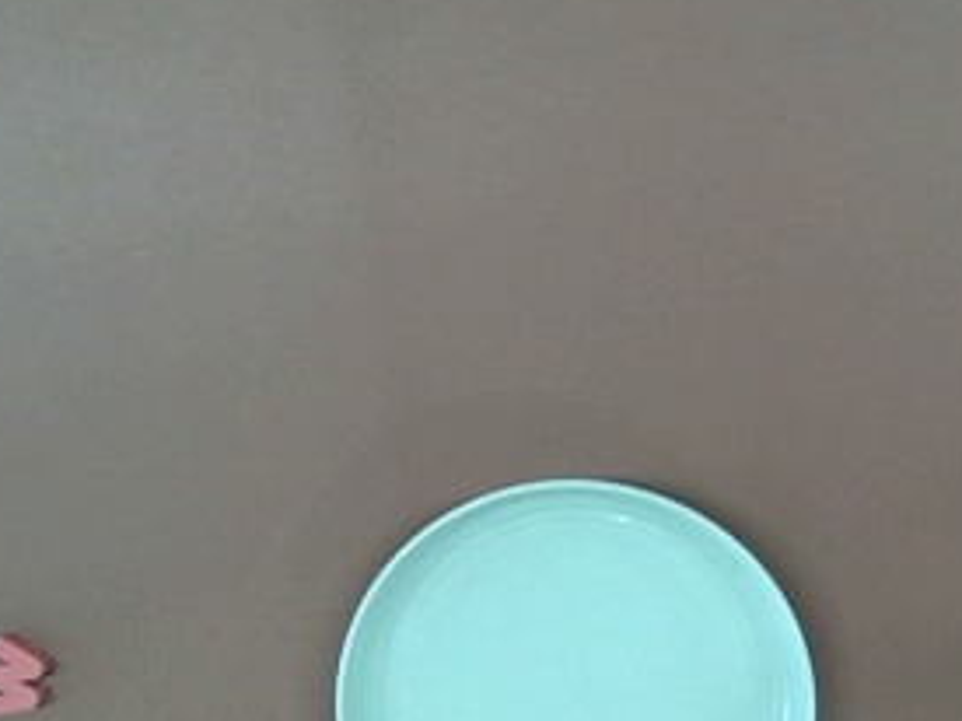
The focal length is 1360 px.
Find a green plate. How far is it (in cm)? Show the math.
Position in the image: (578, 708)
Endpoints: (337, 708), (816, 708)
Size in pixels = 816 - 337 = 479 px
Real size ≈ 19.9 cm
Depth = focal length * real size / size in pixels = 1360 * 19.9 / 479 = 56.5 cm
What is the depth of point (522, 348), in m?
0.557
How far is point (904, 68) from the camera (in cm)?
53.5
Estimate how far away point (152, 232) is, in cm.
55.3
